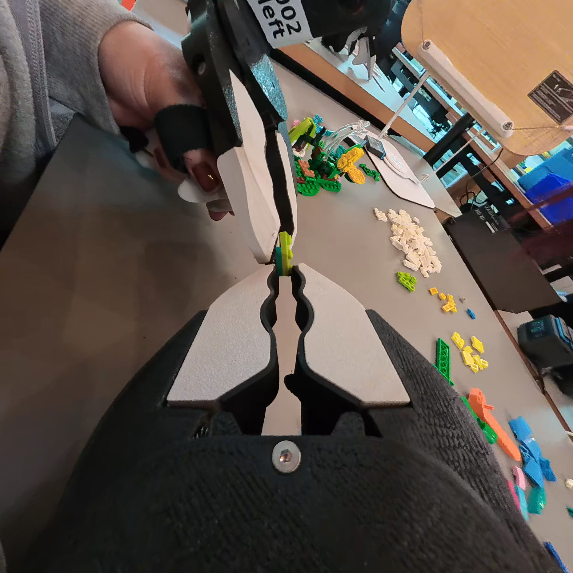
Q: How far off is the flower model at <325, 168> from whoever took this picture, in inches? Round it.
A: 12 in
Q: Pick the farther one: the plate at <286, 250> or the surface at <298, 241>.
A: The surface at <298, 241>
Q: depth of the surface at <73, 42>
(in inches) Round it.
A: 5 in
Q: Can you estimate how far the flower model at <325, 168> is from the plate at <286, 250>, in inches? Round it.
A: 9 in
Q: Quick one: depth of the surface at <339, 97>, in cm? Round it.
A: 60 cm
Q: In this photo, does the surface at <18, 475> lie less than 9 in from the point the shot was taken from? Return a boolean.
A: True
